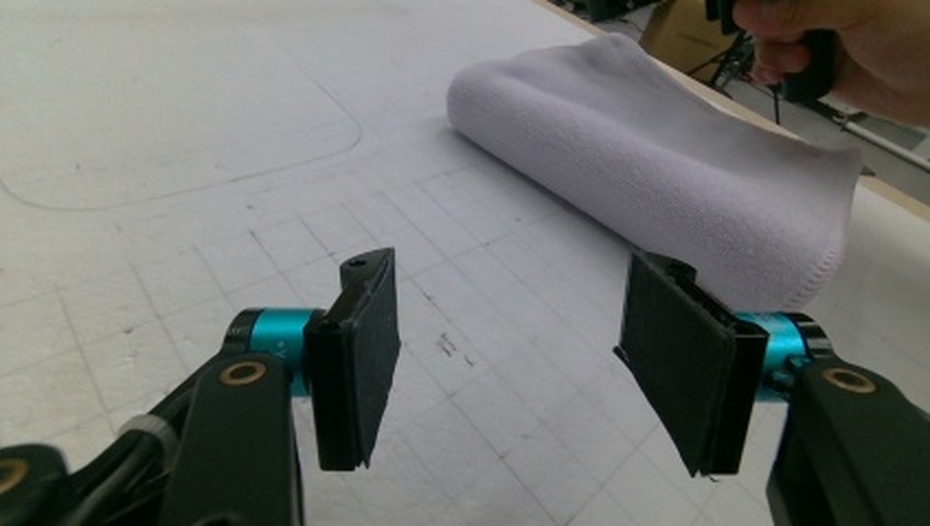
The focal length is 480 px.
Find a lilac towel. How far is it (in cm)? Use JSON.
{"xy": [722, 193], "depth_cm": 18.9}
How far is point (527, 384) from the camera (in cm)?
15.9
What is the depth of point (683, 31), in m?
2.43
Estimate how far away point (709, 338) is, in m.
0.07
